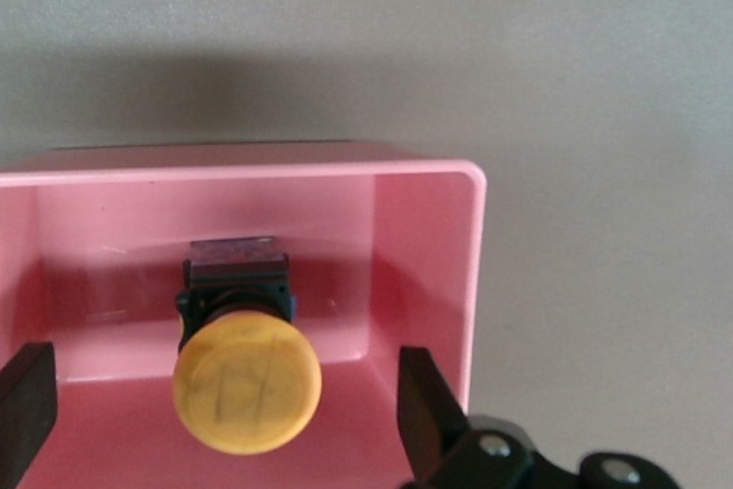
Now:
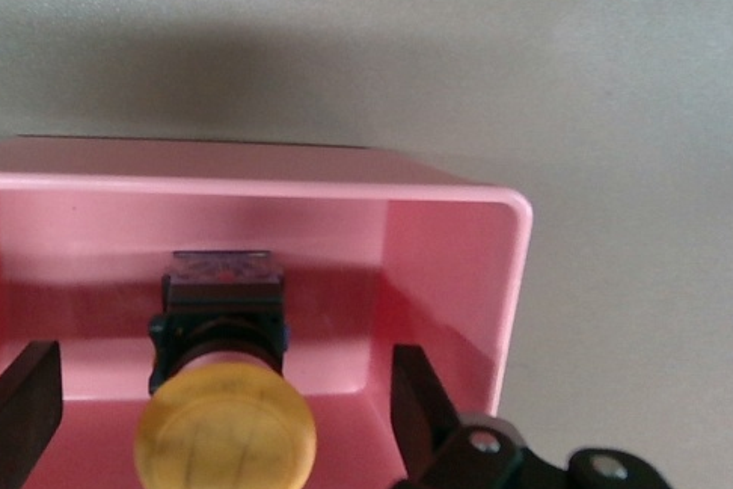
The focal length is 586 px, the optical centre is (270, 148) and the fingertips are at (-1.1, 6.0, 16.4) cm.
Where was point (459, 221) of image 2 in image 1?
[429, 193]
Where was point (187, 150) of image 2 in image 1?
[198, 149]
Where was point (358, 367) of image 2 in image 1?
[359, 336]
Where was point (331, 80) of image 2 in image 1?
[317, 84]
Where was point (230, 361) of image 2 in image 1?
[247, 315]
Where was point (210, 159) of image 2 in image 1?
[218, 154]
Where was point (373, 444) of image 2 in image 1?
[375, 399]
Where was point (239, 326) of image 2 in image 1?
[251, 294]
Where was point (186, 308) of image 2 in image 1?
[205, 283]
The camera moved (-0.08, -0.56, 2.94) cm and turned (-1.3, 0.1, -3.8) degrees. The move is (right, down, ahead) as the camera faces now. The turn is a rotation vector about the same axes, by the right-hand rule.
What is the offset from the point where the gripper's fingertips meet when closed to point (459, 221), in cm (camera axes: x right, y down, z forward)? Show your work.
Same point in image 1: (429, 193)
Lens distortion: small
With the camera's turn undone = (429, 193) rotated by (1.3, -0.1, 3.8) degrees = (425, 190)
Shift in x = 425 - 459 = -34 px
Pixels from centre = 425 - 270 = 155 px
Depth = (focal length * move right - pixels from centre * move ahead) / shift = (586 * (-0.08) - 155 * 2.94) / (-34) = (-46.88 - 455.7) / (-34) = -502.58 / (-34) = 14.8 cm
Right of the camera = (x - centre x) * depth / focal length = (459 - 270) * 14.8 / 586 = 4.8 cm
Down from the camera = (y - centre y) * depth / focal length = (221 - 148) * 14.8 / 586 = 1.8 cm
From the fingertips = (right, down, depth) - fingertips = (4.8, 1.8, 14.8) - (-1.1, 6.0, 16.4) = (5.9, -4.2, -1.6) cm
If I closed now, would that point be between the fingertips? no
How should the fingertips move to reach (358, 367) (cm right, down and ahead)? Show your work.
Same point in image 1: (359, 336)
Lens distortion: small
With the camera's turn undone = (359, 336) rotated by (1.3, -0.1, 3.8) degrees = (345, 327)
Shift in y = 327 - 367 = -40 px
Pixels from centre = 327 - 148 = 179 px
Depth = (focal length * move down - pixels from centre * move ahead) / shift = (586 * (-0.56) - 179 * 2.94) / (-40) = (-328.16 - 526.26) / (-40) = -854.42 / (-40) = 21.4 cm
Right of the camera = (x - centre x) * depth / focal length = (358 - 270) * 21.4 / 586 = 3.2 cm
Down from the camera = (y - centre y) * depth / focal length = (367 - 148) * 21.4 / 586 = 8.0 cm
From the fingertips = (right, down, depth) - fingertips = (3.2, 8.0, 21.4) - (-1.1, 6.0, 16.4) = (4.3, 2.0, 5.0) cm
If I closed now, would that point be between the fingertips? no
